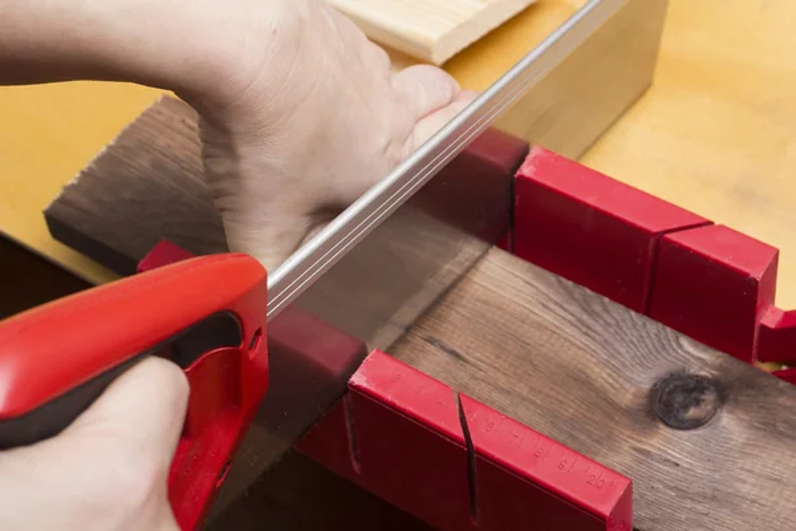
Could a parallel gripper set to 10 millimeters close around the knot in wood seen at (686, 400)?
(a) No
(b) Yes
a
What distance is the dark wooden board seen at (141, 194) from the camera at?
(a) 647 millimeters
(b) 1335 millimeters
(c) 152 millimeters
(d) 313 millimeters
a
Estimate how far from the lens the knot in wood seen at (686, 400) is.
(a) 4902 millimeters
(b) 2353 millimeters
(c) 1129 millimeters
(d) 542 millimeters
d
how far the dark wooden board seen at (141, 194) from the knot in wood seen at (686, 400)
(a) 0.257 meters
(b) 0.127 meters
a
